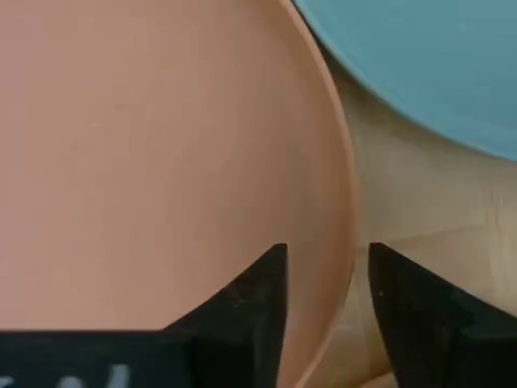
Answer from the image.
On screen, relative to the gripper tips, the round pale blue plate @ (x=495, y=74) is higher.
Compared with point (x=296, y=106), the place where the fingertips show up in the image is lower.
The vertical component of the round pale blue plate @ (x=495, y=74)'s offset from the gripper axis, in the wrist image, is 53 mm up.
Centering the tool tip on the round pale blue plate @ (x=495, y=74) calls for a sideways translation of 52 mm to the right.
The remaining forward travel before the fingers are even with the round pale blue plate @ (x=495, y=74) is 21 mm.
